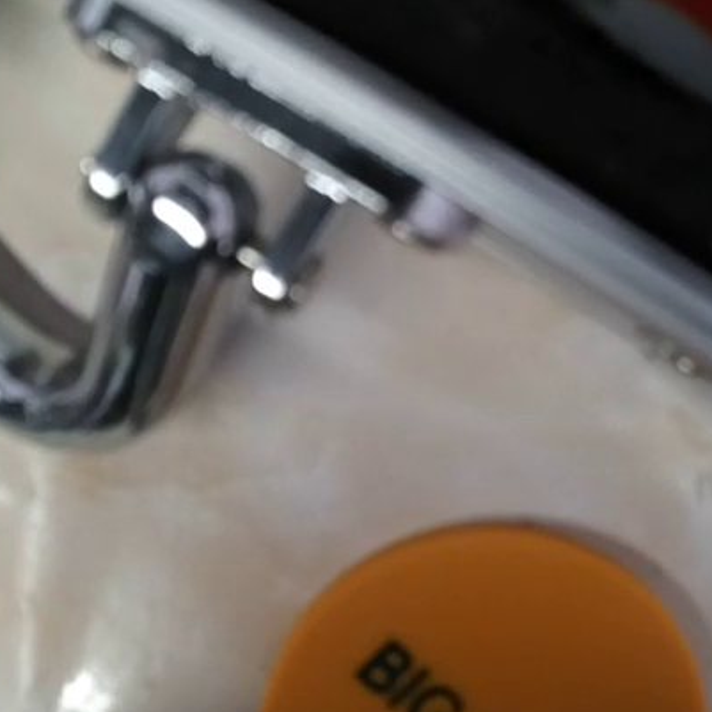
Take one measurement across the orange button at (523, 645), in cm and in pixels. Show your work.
Physical size ≈ 4.2 cm
Edge pixels: (288, 645), (688, 645)
Size in pixels = 688 - 288 = 400 px
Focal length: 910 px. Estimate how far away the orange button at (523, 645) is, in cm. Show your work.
Distance = focal length × physical size / size in pixels = 910 × 4.2 / 400 = 9.6 cm
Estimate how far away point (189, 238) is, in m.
0.067
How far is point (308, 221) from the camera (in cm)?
6.5
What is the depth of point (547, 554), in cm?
9.0
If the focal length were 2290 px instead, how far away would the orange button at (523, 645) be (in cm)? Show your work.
Distance = focal length × physical size / size in pixels = 2290 × 4.2 / 400 = 24.0 cm
